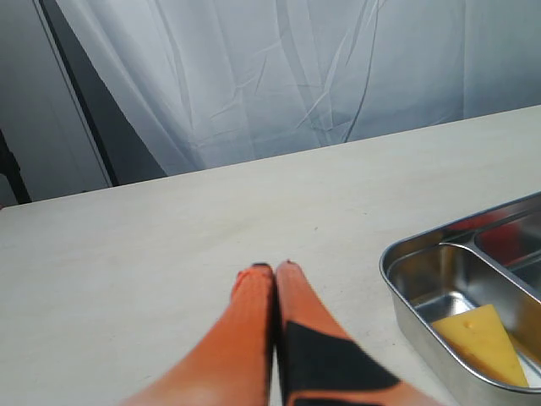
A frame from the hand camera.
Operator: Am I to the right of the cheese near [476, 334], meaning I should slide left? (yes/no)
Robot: No.
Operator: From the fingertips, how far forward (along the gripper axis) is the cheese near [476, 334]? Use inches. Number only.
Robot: 5.2
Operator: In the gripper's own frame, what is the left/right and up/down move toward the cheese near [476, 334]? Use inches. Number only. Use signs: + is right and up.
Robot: 5.5, -5.0
